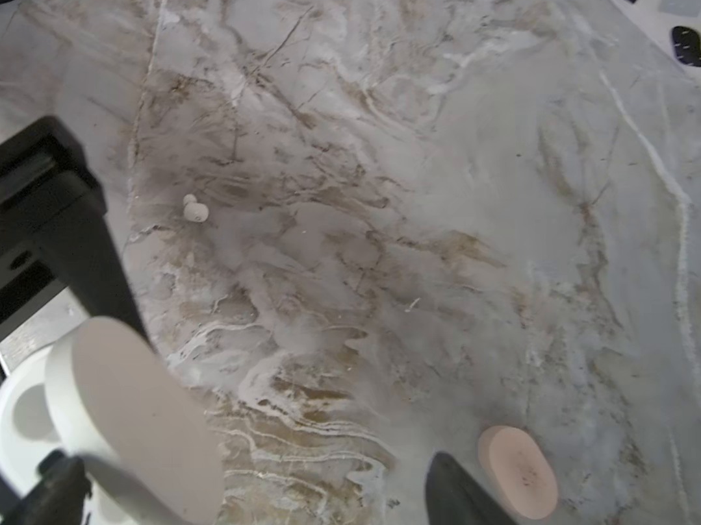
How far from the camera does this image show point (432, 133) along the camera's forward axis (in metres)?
0.45

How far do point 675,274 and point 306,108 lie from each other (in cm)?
36.6

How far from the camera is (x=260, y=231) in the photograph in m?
0.38

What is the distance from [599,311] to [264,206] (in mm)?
309

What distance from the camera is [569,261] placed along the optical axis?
1.472 feet

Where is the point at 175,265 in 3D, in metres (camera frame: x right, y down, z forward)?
(-0.153, 0.003, 0.357)

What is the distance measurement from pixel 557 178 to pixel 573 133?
5.3 cm

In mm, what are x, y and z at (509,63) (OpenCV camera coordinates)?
(160, -197, 491)

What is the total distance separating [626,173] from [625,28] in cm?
16.9

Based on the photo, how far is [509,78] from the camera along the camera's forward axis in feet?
1.60

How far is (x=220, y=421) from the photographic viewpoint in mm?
340

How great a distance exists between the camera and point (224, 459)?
1.097 ft

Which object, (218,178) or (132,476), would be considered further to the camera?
(218,178)

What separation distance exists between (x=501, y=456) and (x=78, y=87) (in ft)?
1.55

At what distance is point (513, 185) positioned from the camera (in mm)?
456

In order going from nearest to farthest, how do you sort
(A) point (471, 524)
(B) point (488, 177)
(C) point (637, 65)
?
(A) point (471, 524) → (B) point (488, 177) → (C) point (637, 65)

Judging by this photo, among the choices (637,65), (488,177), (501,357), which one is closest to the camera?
(501,357)

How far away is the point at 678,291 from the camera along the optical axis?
0.47m

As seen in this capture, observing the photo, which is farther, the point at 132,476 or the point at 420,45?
the point at 420,45

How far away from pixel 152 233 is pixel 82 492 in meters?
0.31

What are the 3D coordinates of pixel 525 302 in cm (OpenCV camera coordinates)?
(14.6, 3.1, 42.8)

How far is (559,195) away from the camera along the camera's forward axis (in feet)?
1.52

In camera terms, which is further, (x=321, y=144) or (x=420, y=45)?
(x=420, y=45)
